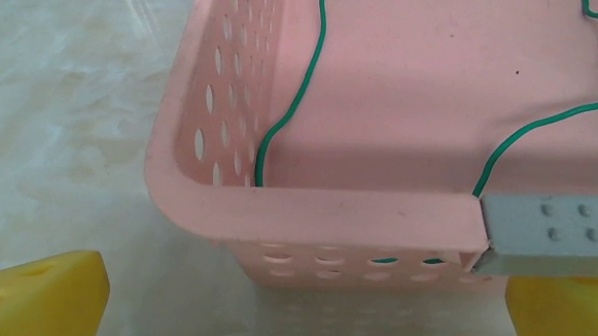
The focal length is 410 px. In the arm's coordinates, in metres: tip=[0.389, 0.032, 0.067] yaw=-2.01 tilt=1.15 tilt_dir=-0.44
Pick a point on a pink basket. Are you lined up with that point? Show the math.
Pink basket: pixel (320, 216)
Where the gripper would land if it went straight down: (307, 274)
Gap right in the image ~ 0.002 m
Gap up in the image ~ 0.002 m
Image right, in the arm's axes = (cos(yaw), sin(yaw)) = (cos(-2.01), sin(-2.01)) = (-0.425, -0.905)
Image up, in the arm's axes = (-sin(yaw), cos(yaw)) = (0.905, -0.425)
Move = gap right * image right + gap up * image up = 0.002 * (-0.425, -0.905) + 0.002 * (0.905, -0.425) = (0.001, -0.003) m
Target = tip + move = (0.389, 0.032) + (0.001, -0.003) = (0.390, 0.029) m
Length of the move = sqrt(0.001**2 + (-0.003)**2) = 0.003 m
Lined up (within 0.02 m)? 0.003 < 0.02, so yes
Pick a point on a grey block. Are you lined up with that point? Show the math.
Grey block: pixel (562, 237)
Where the gripper would land if it went straight down: (307, 274)
Gap right in the image ~ 0.045 m
Gap up in the image ~ -0.003 m
Image right, in the arm's axes = (cos(yaw), sin(yaw)) = (cos(-2.01), sin(-2.01)) = (-0.425, -0.905)
Image up, in the arm's axes = (-sin(yaw), cos(yaw)) = (0.905, -0.425)
Move = gap right * image right + gap up * image up = 0.045 * (-0.425, -0.905) + (-0.003) * (0.905, -0.425) = (-0.022, -0.039) m
Target = tip + move = (0.389, 0.032) + (-0.022, -0.039) = (0.367, -0.007) m
Length of the move = sqrt((-0.022)**2 + (-0.039)**2) = 0.045 m
Lined up (within 0.02 m)? 0.045 >= 0.02, so no
